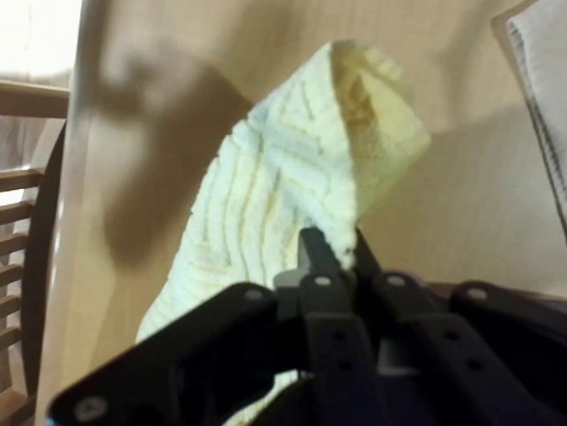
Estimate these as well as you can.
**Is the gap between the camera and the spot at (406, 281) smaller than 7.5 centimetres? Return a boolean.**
false

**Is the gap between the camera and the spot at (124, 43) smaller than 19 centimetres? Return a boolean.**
false

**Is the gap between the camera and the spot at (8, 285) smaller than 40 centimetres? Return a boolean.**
false

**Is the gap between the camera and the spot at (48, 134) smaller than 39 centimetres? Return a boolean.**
false

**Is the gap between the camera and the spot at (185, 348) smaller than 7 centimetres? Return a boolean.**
false

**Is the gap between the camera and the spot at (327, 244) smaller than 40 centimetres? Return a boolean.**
true

